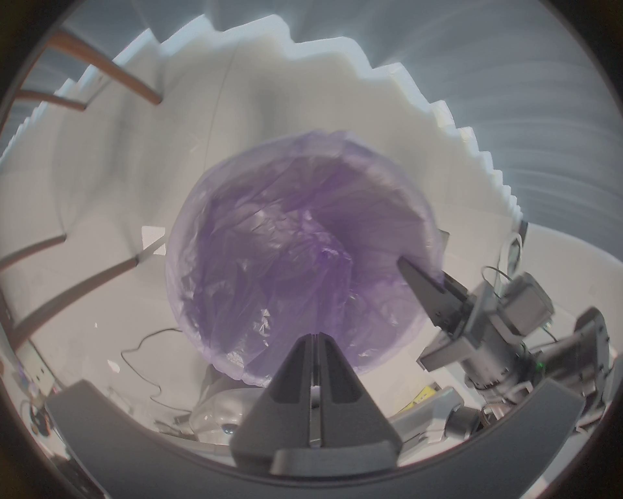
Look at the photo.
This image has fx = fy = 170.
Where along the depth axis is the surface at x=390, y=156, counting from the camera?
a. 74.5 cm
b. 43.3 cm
b.
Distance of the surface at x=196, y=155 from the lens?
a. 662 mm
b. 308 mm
b.
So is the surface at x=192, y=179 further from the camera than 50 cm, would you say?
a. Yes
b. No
b.
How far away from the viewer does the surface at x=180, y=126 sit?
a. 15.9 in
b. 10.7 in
b.
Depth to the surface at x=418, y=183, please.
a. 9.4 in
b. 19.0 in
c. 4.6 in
b.
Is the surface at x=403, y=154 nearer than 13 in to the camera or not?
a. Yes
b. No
b.
